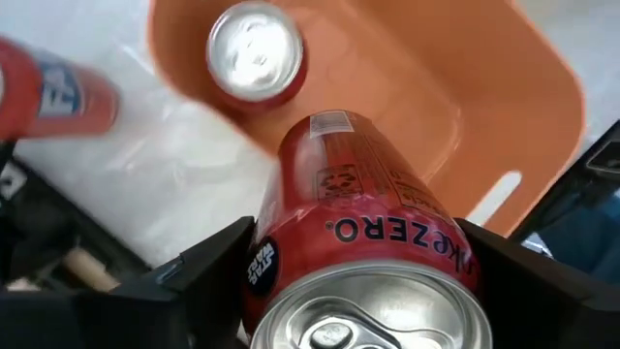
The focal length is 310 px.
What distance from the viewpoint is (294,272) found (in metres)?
0.067

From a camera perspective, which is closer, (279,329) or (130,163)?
(279,329)

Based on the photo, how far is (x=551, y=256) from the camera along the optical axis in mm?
349

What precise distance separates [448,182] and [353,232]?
0.279m

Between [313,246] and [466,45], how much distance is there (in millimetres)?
262

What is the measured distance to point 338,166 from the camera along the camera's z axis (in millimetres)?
89

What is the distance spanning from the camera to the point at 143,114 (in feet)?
0.995

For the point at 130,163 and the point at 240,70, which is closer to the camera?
the point at 240,70

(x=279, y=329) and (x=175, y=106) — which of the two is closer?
(x=279, y=329)

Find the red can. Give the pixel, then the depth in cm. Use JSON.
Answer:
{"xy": [363, 218], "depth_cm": 6.9}

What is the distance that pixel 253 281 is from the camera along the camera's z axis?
7.5cm

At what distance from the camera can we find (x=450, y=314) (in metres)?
0.071

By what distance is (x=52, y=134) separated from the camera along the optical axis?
0.745 feet

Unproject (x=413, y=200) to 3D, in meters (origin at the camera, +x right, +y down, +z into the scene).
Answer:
(0.025, 0.006, 0.078)

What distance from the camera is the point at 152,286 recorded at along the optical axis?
2.38 inches

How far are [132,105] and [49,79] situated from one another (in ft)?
0.316

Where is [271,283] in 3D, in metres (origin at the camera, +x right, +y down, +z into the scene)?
(-0.009, 0.023, 0.069)

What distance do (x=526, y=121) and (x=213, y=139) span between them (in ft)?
0.931
